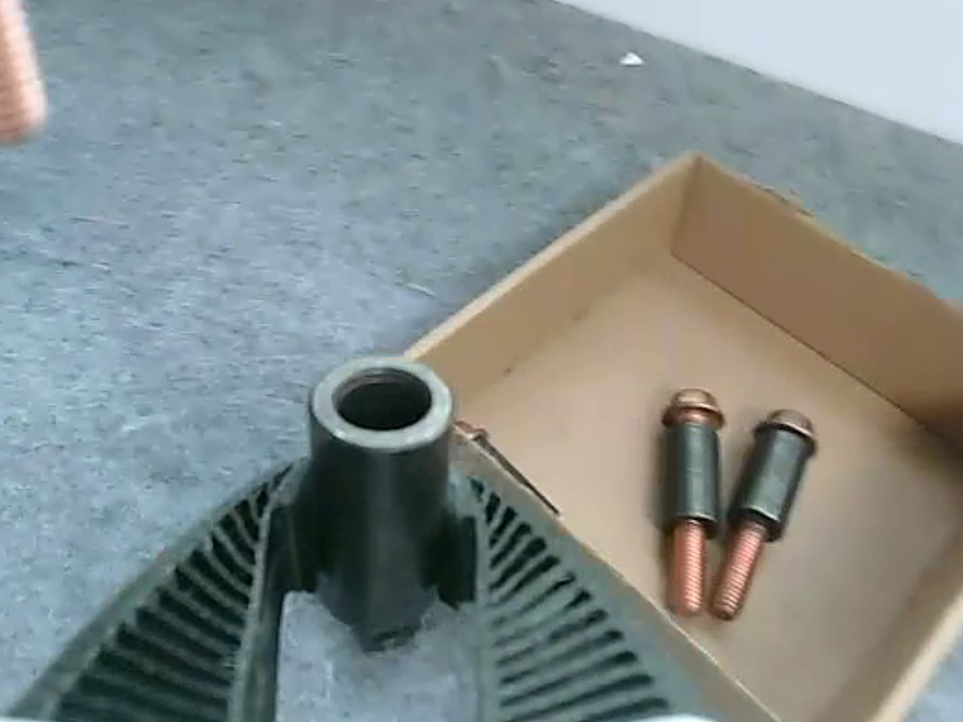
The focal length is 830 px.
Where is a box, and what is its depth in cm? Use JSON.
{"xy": [702, 282], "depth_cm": 34.0}
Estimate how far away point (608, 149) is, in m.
0.396
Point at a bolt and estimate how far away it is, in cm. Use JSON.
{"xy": [784, 437], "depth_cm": 27.3}
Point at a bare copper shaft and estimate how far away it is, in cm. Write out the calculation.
Position in the image: (747, 545)
Edge pixels: (720, 619), (754, 522)
Span in the image = √((754 − 720)² + (619 − 522)²) = 103 px
True span ≈ 3.2 cm
Depth = focal length × true span ÷ span in the image = 830 × 3.2 ÷ 103 = 25.8 cm
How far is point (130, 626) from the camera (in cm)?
8.8
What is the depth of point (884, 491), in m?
0.283
